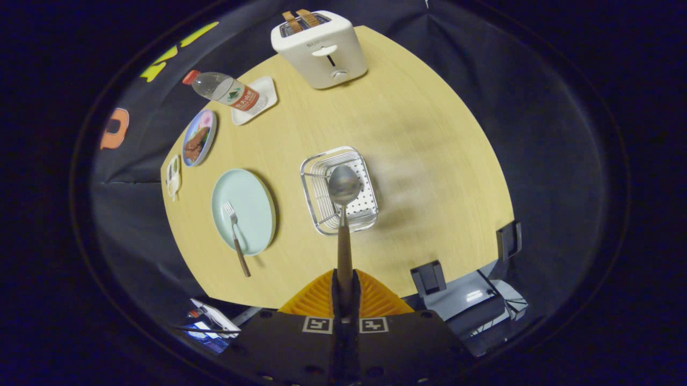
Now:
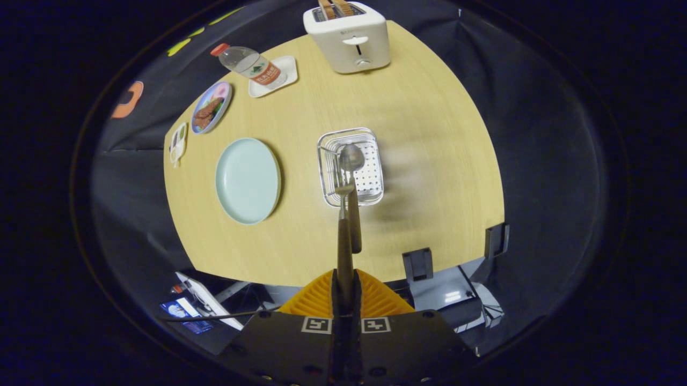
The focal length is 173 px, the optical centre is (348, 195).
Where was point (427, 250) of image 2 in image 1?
[436, 263]
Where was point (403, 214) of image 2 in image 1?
[405, 228]
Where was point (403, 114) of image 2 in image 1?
[389, 124]
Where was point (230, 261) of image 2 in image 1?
[239, 290]
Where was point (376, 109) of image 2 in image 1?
[360, 122]
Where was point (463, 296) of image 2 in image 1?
[485, 294]
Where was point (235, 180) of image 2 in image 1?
[231, 210]
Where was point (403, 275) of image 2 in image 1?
[414, 290]
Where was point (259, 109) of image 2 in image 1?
[244, 136]
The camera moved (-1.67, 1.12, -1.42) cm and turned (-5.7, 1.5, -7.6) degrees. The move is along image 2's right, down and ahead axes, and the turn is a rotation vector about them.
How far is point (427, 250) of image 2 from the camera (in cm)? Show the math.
Match in image 1: (436, 263)
Lens distortion: too large to triangulate
Estimated depth ≈ 28.0 cm
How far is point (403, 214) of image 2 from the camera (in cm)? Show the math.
Match in image 1: (405, 228)
Lens distortion: too large to triangulate
Estimated depth ≈ 29.3 cm
